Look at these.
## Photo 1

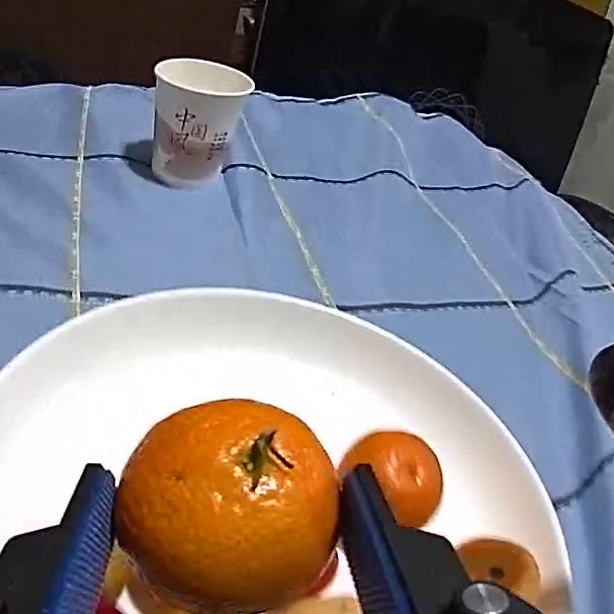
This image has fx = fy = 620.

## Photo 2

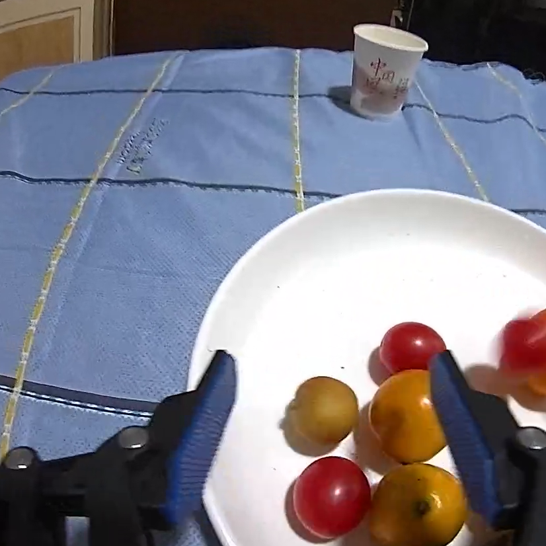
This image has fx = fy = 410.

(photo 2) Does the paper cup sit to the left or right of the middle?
Right.
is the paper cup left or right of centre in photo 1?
Left.
